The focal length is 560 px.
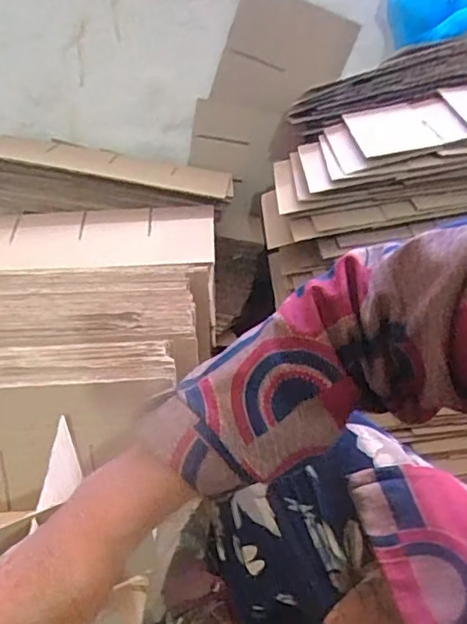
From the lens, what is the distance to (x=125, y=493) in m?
0.290

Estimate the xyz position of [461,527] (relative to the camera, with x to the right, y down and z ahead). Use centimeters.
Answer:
(16.7, 15.8, 39.9)

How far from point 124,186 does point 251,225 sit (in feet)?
0.895

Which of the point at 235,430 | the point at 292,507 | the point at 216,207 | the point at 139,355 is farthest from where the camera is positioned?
the point at 216,207

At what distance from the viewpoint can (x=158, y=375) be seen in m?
0.540

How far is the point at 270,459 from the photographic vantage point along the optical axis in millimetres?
330

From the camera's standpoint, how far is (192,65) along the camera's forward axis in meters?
0.855

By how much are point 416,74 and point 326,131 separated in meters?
0.125

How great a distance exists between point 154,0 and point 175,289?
41.2cm

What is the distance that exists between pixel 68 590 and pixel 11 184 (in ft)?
2.109

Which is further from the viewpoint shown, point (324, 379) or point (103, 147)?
point (103, 147)

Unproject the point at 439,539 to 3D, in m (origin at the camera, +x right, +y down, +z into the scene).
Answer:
(0.149, 0.164, 0.392)

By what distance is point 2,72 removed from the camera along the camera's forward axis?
825 mm

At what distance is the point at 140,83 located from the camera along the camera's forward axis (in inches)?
34.13

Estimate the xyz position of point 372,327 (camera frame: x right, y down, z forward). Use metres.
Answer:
(0.076, 0.010, 0.314)

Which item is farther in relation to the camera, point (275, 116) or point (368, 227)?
point (275, 116)

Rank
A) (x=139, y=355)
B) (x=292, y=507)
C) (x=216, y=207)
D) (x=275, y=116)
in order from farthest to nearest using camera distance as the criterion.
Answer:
(x=275, y=116), (x=216, y=207), (x=139, y=355), (x=292, y=507)

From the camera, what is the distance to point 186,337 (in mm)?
589

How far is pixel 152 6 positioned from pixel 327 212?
1.259 ft

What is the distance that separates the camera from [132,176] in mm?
785

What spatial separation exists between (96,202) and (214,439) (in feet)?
1.841

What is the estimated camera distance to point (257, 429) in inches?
12.50

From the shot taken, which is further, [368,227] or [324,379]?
[368,227]
